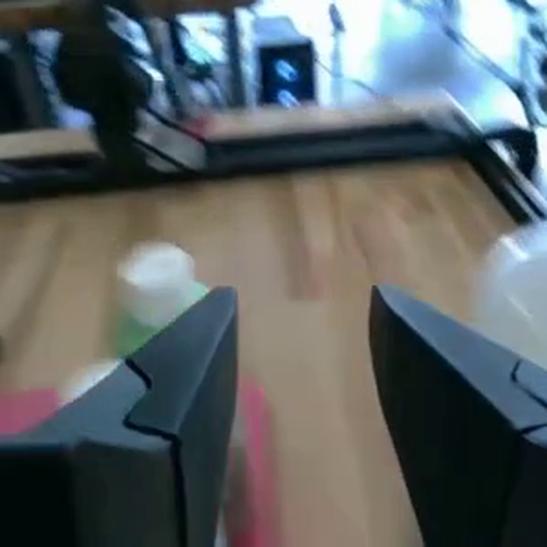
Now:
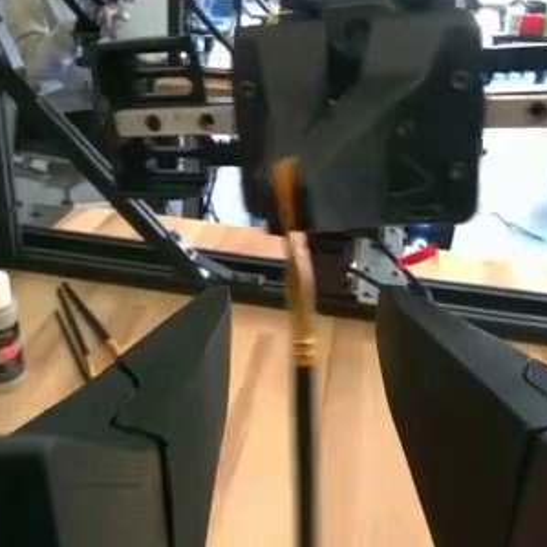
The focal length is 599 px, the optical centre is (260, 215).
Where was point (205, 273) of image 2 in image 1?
[5, 180]
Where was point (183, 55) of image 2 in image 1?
moved
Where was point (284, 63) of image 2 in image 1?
moved
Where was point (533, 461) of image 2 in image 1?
on the gripper
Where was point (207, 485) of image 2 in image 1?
on the gripper
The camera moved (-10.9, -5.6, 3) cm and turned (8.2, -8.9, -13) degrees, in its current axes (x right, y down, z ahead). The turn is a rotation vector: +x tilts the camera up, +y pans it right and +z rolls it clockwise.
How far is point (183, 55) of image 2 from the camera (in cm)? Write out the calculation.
In image 1: it moved, so can't triangulate
Depth by eye ≈ 20.9 cm
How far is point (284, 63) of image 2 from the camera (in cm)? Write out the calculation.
In image 1: it moved, so can't triangulate
Depth by eye ≈ 16.3 cm
